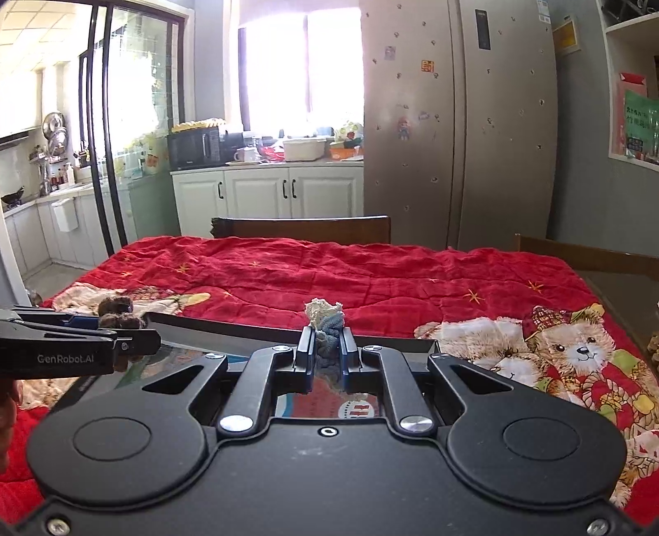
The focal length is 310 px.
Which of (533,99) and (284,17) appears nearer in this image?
(533,99)

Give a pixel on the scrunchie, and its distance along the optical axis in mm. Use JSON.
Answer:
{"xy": [327, 330], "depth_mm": 135}

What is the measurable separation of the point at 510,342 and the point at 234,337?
305 mm

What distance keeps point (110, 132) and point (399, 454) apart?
2.12 meters

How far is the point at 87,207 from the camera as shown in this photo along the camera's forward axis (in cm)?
200.9

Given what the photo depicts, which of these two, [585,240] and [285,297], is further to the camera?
[585,240]

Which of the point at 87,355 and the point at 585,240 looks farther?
the point at 585,240

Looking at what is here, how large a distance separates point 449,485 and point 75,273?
3365 millimetres

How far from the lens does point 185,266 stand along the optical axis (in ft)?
1.65

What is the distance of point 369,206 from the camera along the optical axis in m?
1.36

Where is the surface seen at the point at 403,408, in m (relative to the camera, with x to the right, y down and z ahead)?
(0.017, 0.033, 0.062)

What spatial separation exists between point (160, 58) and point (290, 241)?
7.377 ft

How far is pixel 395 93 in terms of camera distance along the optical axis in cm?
113.9

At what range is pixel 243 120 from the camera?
2145mm

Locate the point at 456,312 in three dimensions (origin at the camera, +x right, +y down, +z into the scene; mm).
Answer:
(163, 67, 362)

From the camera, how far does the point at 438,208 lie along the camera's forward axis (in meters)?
1.29

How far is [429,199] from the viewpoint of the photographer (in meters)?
1.29

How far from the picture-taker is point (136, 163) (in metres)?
1.77

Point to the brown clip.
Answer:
(117, 313)
